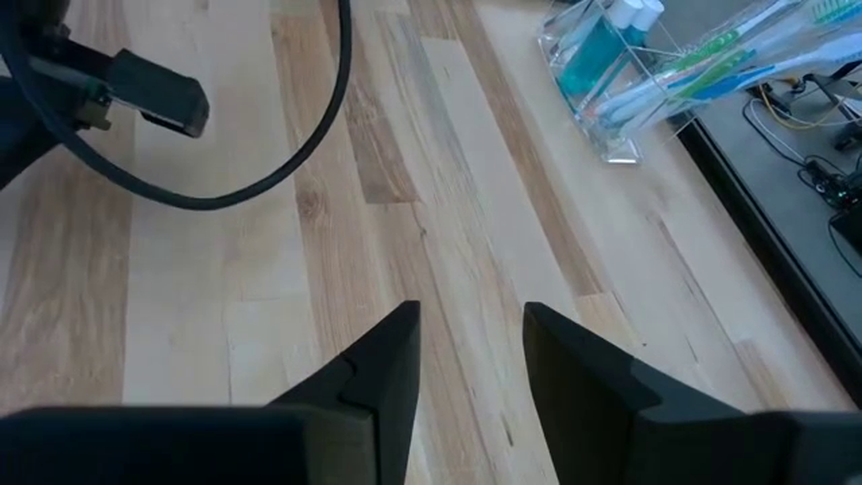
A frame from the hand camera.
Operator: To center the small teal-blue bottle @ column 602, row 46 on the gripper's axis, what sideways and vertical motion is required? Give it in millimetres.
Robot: Move 140mm right and 84mm up.
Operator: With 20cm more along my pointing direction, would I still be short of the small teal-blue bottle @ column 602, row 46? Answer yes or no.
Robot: Yes
